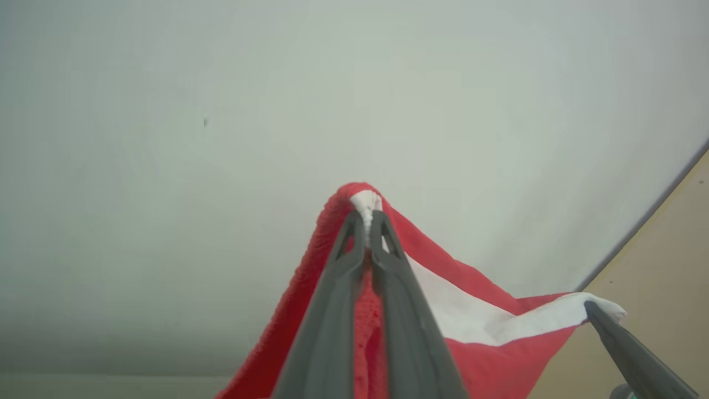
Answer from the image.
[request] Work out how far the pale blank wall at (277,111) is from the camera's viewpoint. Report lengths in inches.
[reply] 12.6 in
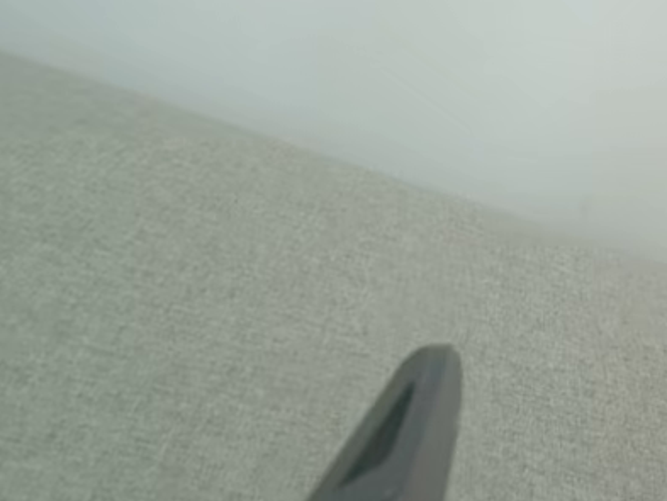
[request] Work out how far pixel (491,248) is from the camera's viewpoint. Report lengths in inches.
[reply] 11.8 in
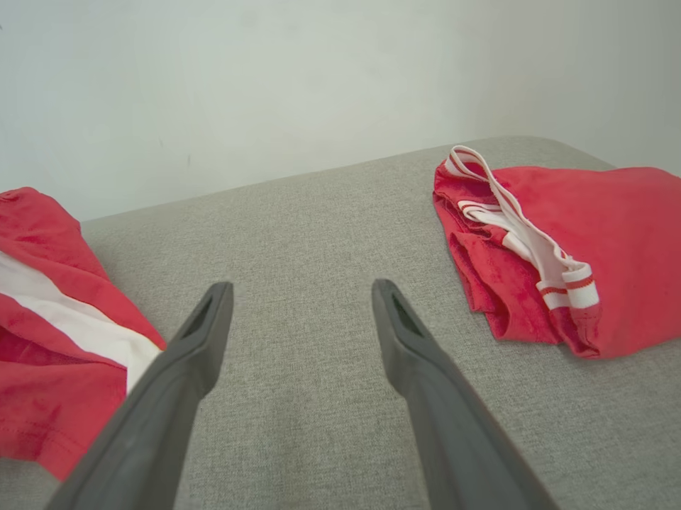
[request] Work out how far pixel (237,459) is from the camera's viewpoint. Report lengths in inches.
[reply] 6.0 in
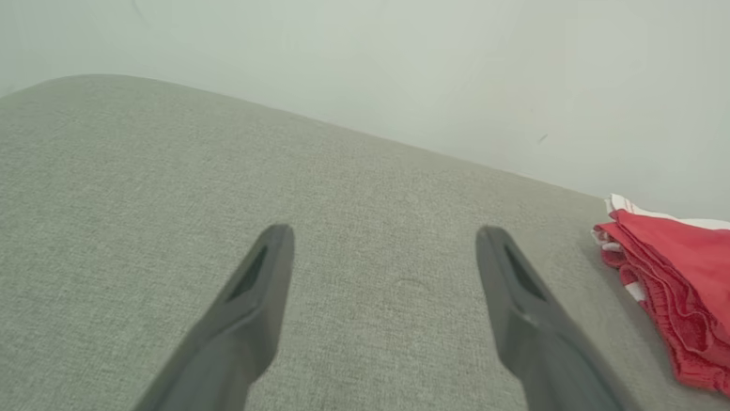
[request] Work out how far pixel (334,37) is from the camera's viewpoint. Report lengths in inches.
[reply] 24.2 in
